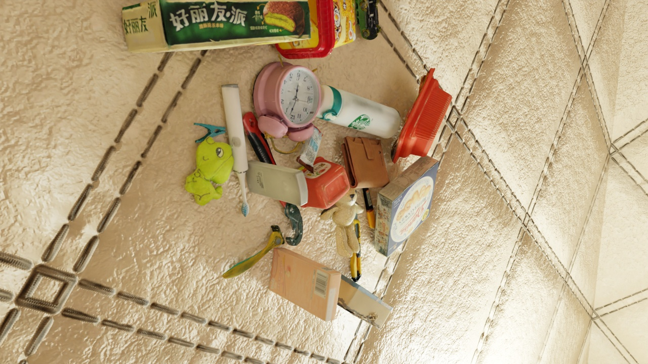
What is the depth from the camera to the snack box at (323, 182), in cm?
86.9
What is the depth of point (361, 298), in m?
0.966
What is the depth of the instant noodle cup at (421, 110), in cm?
101.4
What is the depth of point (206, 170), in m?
0.711
